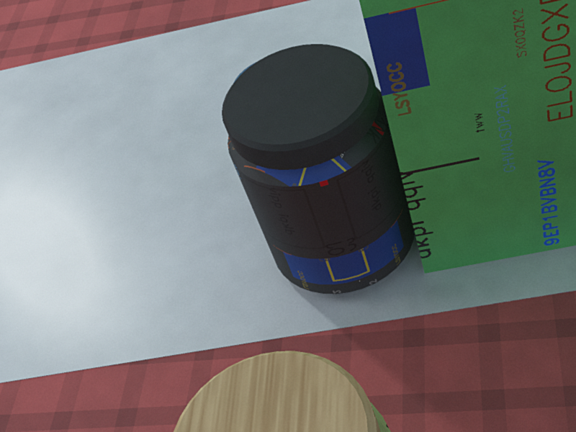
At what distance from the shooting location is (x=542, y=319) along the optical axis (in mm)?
407

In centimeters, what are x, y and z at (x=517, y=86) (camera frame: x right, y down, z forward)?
(8.9, -5.0, 35.5)

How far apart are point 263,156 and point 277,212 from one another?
0.108ft

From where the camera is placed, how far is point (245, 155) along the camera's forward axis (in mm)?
388

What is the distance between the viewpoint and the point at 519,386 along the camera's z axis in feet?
1.274

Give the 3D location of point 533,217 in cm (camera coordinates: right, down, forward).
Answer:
(11.0, 0.0, 41.2)

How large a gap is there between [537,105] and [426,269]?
4.19 inches

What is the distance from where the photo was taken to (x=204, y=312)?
1.505 feet

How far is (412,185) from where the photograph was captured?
1.293ft

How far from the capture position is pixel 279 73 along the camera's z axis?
0.403 meters

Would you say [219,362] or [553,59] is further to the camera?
[219,362]

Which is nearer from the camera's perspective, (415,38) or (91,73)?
(415,38)

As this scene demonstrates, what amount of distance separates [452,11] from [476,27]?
0.012 metres

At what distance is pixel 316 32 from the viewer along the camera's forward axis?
588 millimetres

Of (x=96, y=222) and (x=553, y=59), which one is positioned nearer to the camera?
(x=553, y=59)

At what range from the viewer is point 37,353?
46.9cm

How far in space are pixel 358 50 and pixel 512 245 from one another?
191mm

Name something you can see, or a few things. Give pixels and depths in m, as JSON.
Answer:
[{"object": "jar", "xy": [320, 167], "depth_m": 0.381}]
